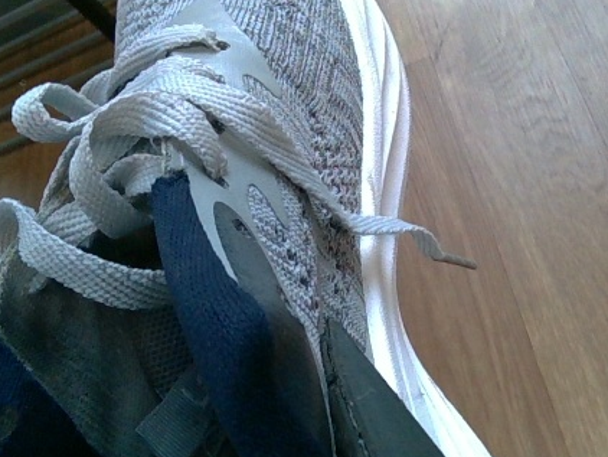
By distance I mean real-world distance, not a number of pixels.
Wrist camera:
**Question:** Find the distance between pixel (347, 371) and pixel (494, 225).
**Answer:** Around 50.6 cm, point to point.

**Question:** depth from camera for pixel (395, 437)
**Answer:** About 7.1 cm.

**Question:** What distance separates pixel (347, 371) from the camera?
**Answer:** It's roughly 8.2 cm from the lens.

